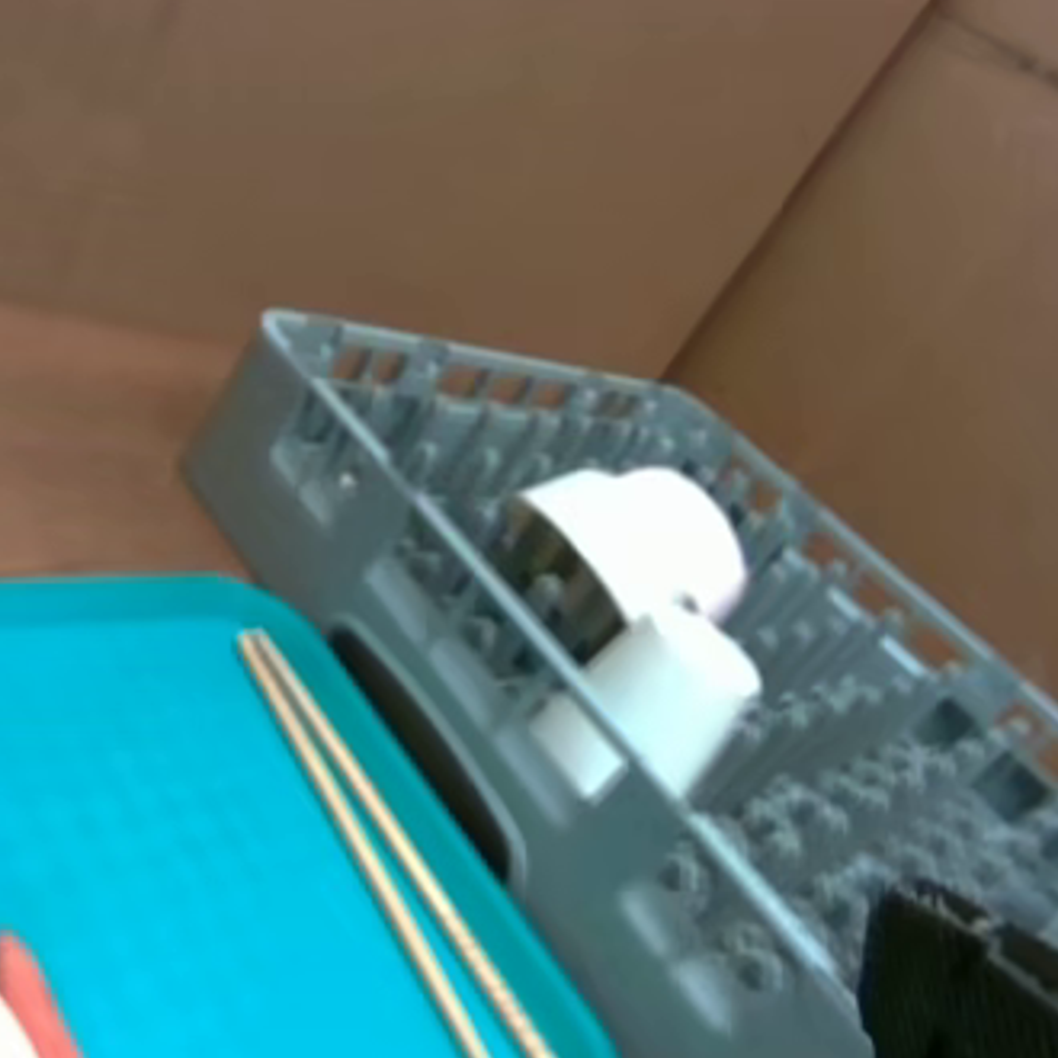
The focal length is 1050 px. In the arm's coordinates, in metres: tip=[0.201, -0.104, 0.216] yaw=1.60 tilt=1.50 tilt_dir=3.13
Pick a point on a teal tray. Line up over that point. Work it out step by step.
Teal tray: at (110, 831)
Spot straight below the gripper: below the picture
Gap right in the picture ≈ 0.012 m
Gap up in the picture ≈ 0.211 m
Picture right, in the arm's axes = (cos(yaw), sin(yaw)) = (cos(1.60), sin(1.60)) = (-0.029, 1.000)
Picture up, in the arm's axes = (-sin(yaw), cos(yaw)) = (-1.000, -0.029)
Move = gap right * picture right + gap up * picture up = 0.012 * (-0.029, 1.000) + 0.211 * (-1.000, -0.029) = (-0.211, 0.006) m
Goal = tip + move = (0.201, -0.104) + (-0.211, 0.006) = (-0.010, -0.098) m
Length of the move = sqrt((-0.211)^2 + 0.006^2) = 0.211 m
Lined up to begin with (within 0.02 m)? 0.211 >= 0.02, so no
